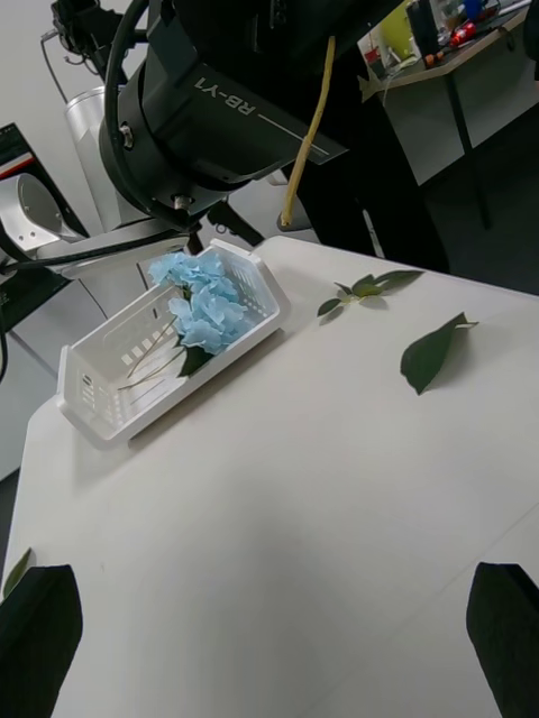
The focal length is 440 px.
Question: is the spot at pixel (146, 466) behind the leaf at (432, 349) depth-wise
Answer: Yep

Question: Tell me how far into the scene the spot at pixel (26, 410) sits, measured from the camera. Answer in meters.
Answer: Somewhere near 2.234 m.

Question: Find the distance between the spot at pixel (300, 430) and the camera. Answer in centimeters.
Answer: Close to 51.1 cm.

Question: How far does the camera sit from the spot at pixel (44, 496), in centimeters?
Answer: It's roughly 69.5 cm from the lens.

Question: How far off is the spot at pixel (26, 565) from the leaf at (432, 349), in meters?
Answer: I get 0.583 m.

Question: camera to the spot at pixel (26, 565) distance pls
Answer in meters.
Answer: Its depth is about 0.581 m.

